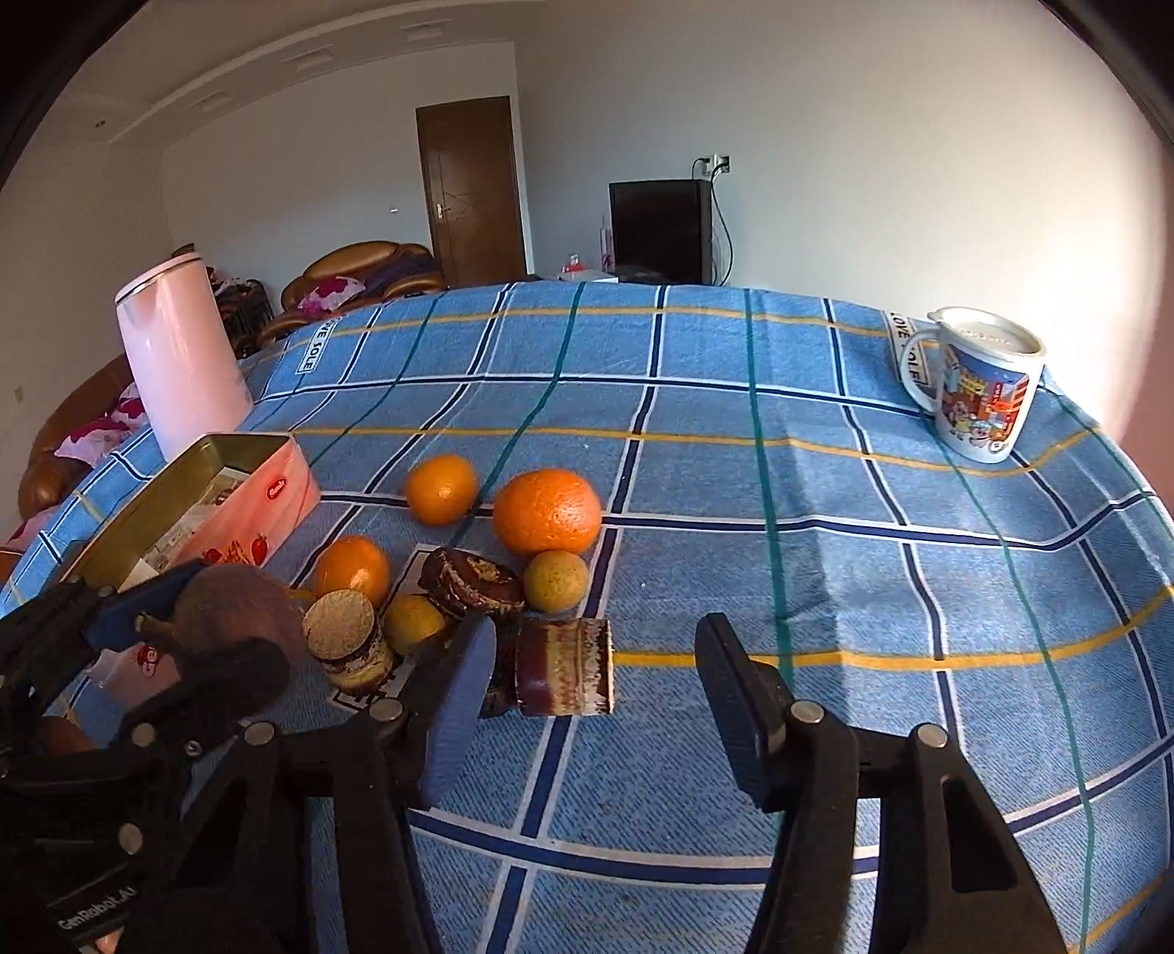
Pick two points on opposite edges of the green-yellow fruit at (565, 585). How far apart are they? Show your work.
Actual size ≈ 2.5 cm
Edges: (524, 585), (588, 585)
Apparent size = 588 - 524 = 64 px
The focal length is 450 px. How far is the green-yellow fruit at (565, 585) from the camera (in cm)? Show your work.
Depth = focal length · actual size / apparent size = 450 · 2.5 / 64 = 17.6 cm
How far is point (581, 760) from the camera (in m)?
0.133
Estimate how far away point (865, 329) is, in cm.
32.8
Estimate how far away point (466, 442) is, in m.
0.294
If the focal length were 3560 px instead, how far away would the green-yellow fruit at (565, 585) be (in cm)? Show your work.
Depth = focal length · actual size / apparent size = 3560 · 2.5 / 64 = 139.1 cm
